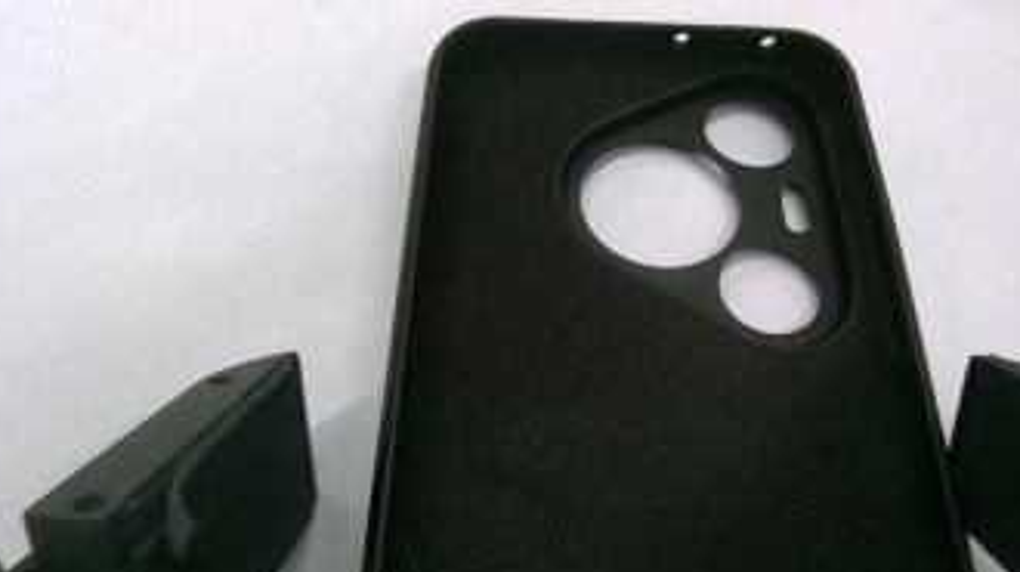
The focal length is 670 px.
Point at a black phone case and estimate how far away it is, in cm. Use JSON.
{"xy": [669, 567], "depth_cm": 9.2}
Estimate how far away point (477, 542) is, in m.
0.092
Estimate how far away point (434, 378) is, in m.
0.102
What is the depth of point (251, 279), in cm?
11.2
